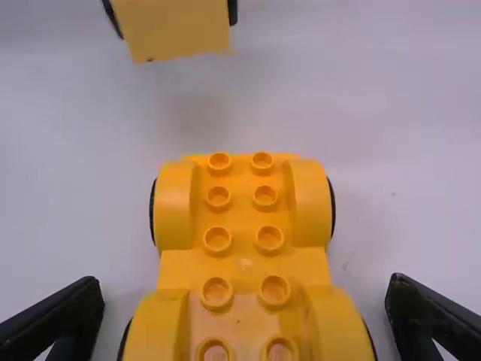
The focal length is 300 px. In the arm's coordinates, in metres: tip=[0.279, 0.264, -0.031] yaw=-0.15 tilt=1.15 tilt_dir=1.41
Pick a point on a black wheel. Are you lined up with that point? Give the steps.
Black wheel: pixel (151, 218)
Spot straight below the gripper: (243, 292)
Offset right in the picture: about -0.031 m
Offset up in the picture: about 0.020 m
Picture right, in the arm's axes = (cos(yaw), sin(yaw)) = (cos(-0.15), sin(-0.15)) = (0.989, -0.149)
Picture up, in the arm's axes = (-sin(yaw), cos(yaw)) = (0.149, 0.989)
Move = offset right * picture right + offset up * picture up = -0.031 * (0.989, -0.149) + 0.020 * (0.149, 0.989) = (-0.028, 0.024) m
Goal = tip + move = (0.279, 0.264) + (-0.028, 0.024) = (0.251, 0.288) m
Distance to move = sqrt((-0.028)^2 + 0.024^2) = 0.037 m
Lined up (within 0.02 m)? 0.037 >= 0.02, so no
